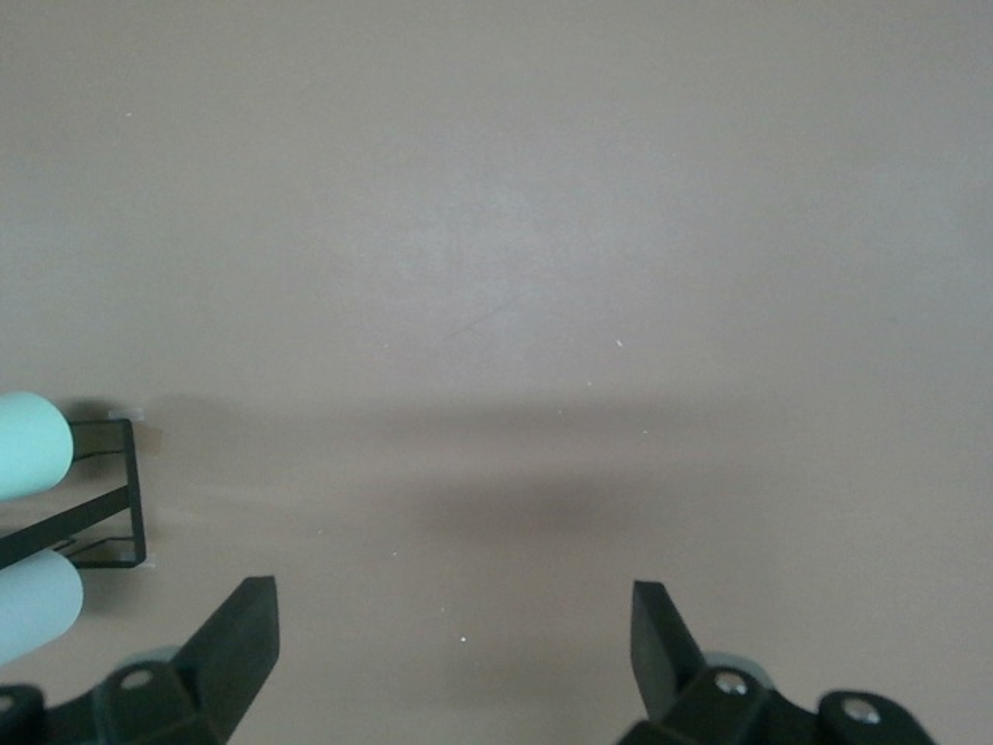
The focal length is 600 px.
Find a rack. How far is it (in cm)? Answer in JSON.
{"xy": [112, 497], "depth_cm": 49.2}
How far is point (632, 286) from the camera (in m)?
0.505
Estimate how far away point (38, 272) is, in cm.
50.9
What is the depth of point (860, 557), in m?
0.528
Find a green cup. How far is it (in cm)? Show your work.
Position in the image: (28, 441)
Endpoints: (37, 396), (37, 492)
Apparent size = 492 - 396 = 96 px
Physical size ≈ 6.9 cm
Distance from the camera = focal length * physical size / apparent size = 600 * 6.9 / 96 = 43.1 cm
